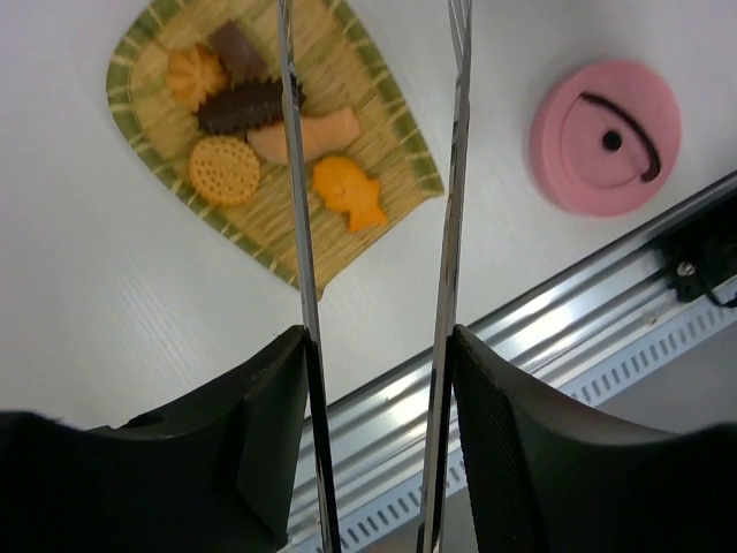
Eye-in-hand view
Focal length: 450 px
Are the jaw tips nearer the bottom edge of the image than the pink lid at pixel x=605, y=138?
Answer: Yes.
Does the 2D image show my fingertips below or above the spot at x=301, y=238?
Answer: In the 2D image, the fingertips are below the spot at x=301, y=238.
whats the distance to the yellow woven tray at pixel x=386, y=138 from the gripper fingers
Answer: The yellow woven tray at pixel x=386, y=138 is 20.9 cm away.
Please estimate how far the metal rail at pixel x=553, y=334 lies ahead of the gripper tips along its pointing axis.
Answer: Roughly 14.1 cm ahead of the tips.
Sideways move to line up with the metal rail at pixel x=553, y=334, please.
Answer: Around 15.9 cm right.
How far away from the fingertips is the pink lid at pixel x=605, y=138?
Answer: The fingertips are 30.5 cm from the pink lid at pixel x=605, y=138.
